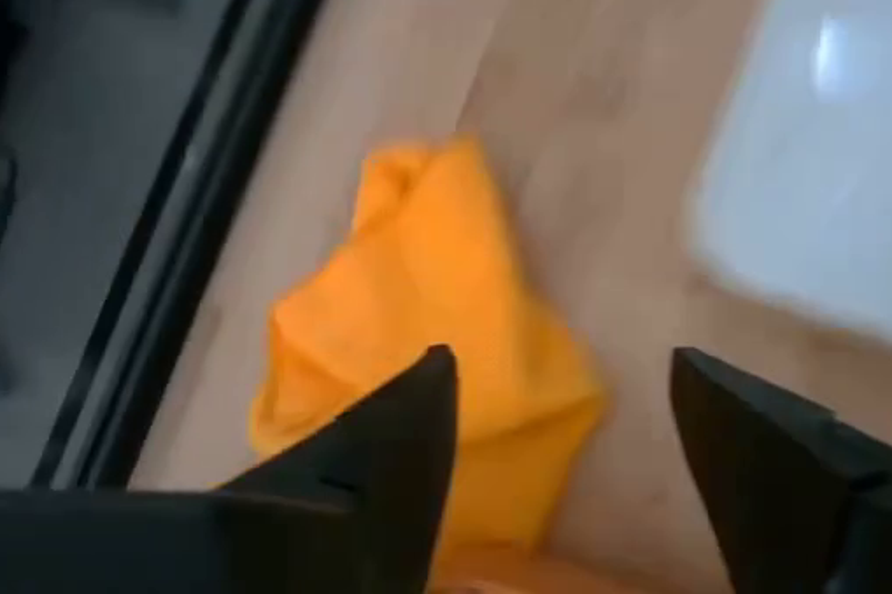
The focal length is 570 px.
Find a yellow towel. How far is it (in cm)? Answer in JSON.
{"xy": [419, 286], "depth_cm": 24.5}
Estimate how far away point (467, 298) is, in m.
0.24
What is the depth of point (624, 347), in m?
0.25
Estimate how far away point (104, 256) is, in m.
1.52
